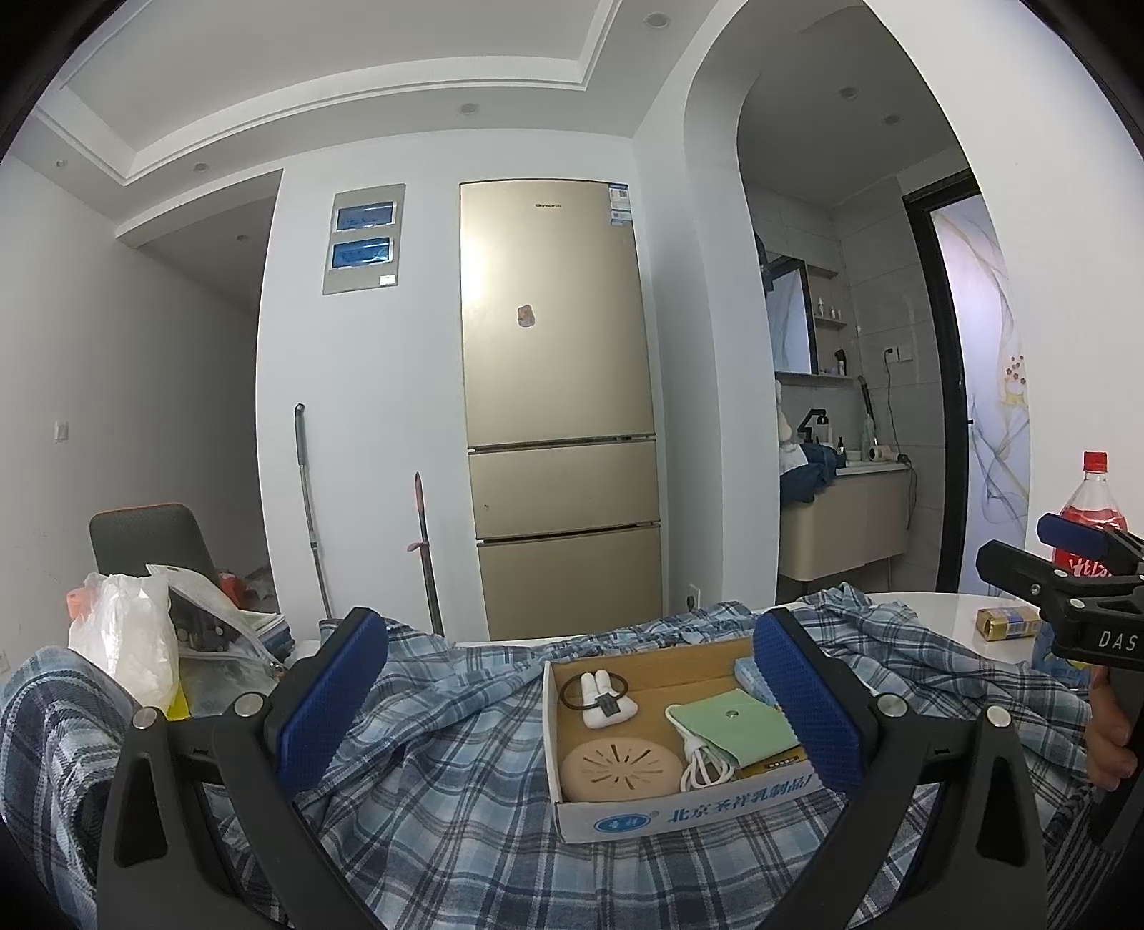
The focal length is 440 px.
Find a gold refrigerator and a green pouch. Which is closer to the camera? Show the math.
Gold refrigerator: pixel (558, 382), depth ≈ 116.1 cm
Green pouch: pixel (752, 731), depth ≈ 24.9 cm
Comparison: 24.9 < 116.1
Closer to the camera: green pouch
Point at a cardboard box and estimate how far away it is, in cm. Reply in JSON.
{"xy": [681, 673], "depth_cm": 37.1}
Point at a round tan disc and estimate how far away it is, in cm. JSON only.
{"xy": [621, 767], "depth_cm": 24.6}
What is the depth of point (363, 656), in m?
0.090
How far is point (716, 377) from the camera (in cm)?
134.2
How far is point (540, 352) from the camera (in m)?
1.145
